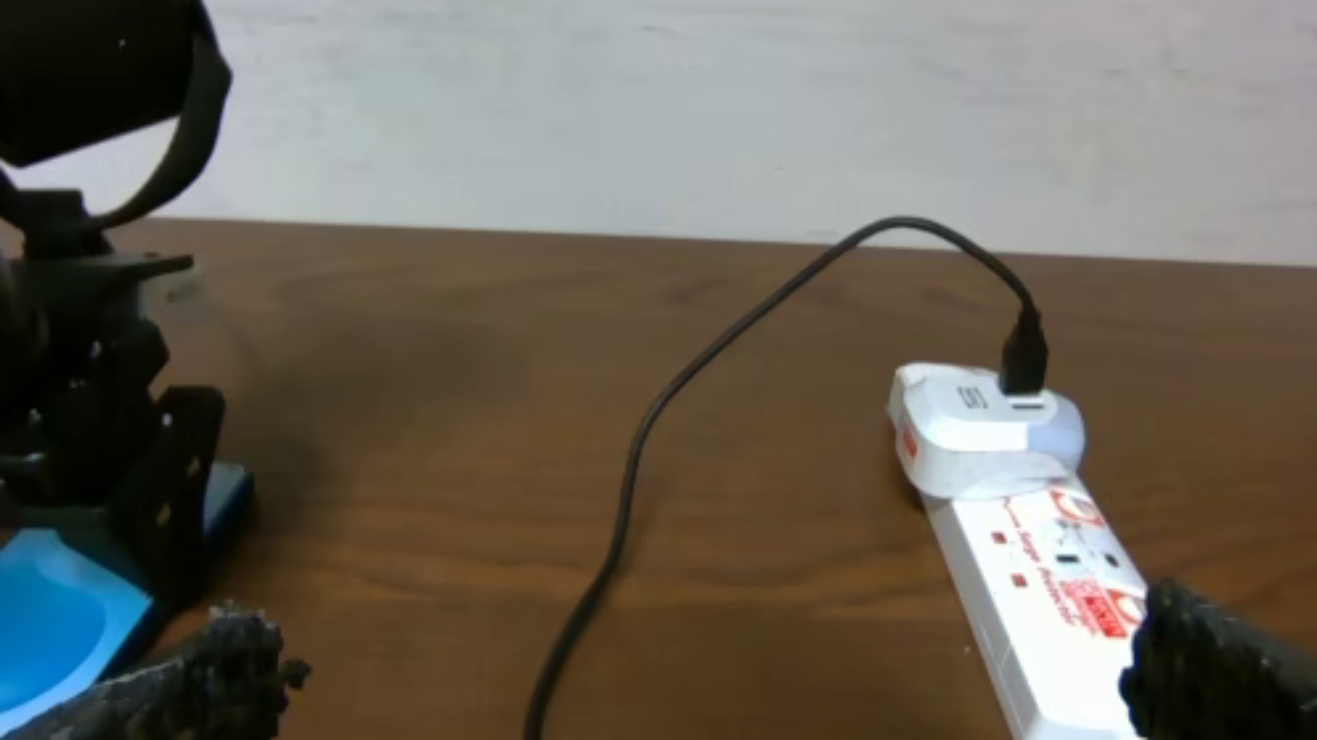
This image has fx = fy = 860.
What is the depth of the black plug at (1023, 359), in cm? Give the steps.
Real size ≈ 3.4 cm
Edge pixels: (1020, 394), (1030, 307)
Size in pixels = √((1030 − 1020)² + (394 − 307)²) = 88 px
Distance from the camera = focal length × real size / size in pixels = 860 × 3.4 / 88 = 33.2 cm
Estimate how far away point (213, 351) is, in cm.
46.2
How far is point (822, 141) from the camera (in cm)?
57.4
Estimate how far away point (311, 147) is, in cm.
58.3
